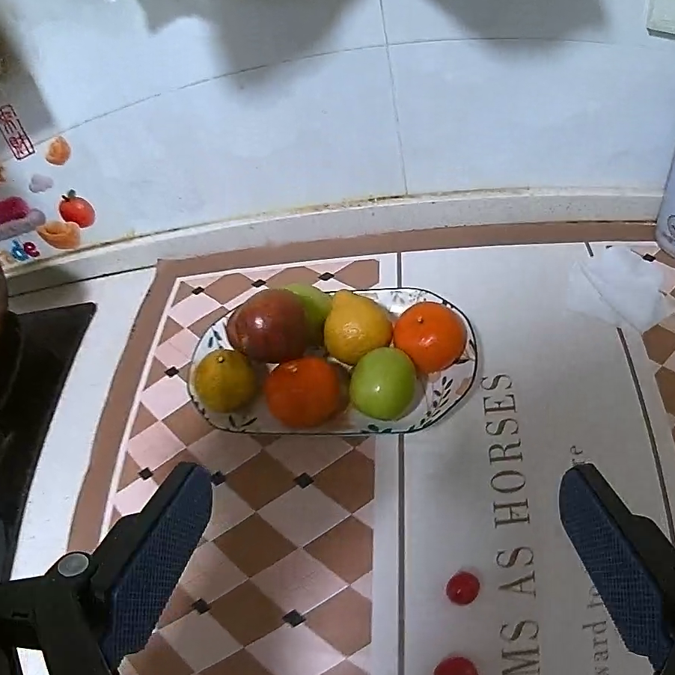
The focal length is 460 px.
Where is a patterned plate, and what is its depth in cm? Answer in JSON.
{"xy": [443, 390], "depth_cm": 40.9}
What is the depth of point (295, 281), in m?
0.536
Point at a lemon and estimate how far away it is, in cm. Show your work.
Location: (227, 383)
Edges: (210, 352), (238, 408)
Apparent size = sqrt((238 - 210)^2 + (408 - 352)^2) = 63 px
Actual size: about 5.6 cm
Depth = focal length * actual size / apparent size = 460 * 5.6 / 63 = 40.9 cm
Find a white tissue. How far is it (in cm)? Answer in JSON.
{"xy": [613, 285], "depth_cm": 45.6}
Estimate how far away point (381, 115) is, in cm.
44.7
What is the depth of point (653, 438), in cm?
36.1
